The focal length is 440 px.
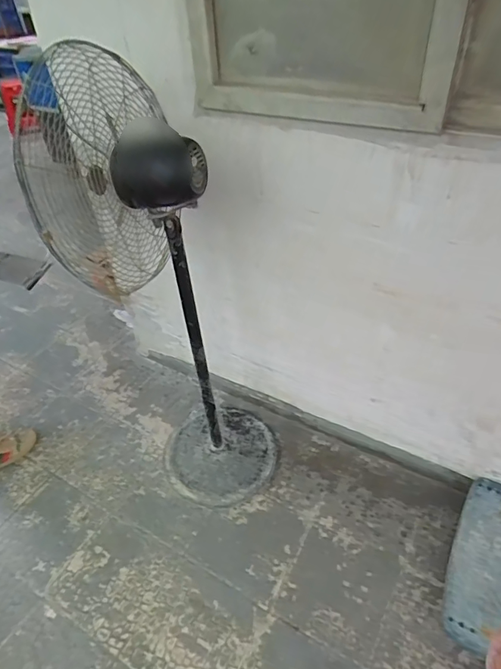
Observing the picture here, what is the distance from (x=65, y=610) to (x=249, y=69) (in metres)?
1.60

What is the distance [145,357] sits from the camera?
2.13 m

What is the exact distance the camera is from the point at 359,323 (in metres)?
1.26

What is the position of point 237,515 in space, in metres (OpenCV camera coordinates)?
(-0.045, 0.612, 1.496)

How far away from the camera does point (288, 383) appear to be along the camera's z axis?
1624 millimetres

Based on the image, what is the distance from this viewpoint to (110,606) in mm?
1319

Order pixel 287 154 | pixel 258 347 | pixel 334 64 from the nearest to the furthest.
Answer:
pixel 334 64, pixel 287 154, pixel 258 347

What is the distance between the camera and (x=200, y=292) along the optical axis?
58.95 inches

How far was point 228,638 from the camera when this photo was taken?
1.24 meters

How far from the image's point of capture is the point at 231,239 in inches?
53.30

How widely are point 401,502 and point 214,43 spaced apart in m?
1.49

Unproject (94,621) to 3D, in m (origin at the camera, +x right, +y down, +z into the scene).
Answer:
(-0.453, 0.832, 1.287)

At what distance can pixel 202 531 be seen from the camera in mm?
1462

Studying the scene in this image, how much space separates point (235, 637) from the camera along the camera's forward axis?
1.24m

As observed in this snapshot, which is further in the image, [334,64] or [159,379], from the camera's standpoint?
[159,379]

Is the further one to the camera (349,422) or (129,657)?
(349,422)

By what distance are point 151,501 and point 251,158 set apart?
1175 millimetres

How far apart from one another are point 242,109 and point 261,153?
0.12 meters

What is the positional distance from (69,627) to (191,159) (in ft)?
4.37

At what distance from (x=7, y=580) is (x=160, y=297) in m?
1.07

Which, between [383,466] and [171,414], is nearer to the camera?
[383,466]

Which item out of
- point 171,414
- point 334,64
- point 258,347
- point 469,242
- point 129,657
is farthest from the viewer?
point 171,414

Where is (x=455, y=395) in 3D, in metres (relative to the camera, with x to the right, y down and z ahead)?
(0.590, 0.174, 1.266)
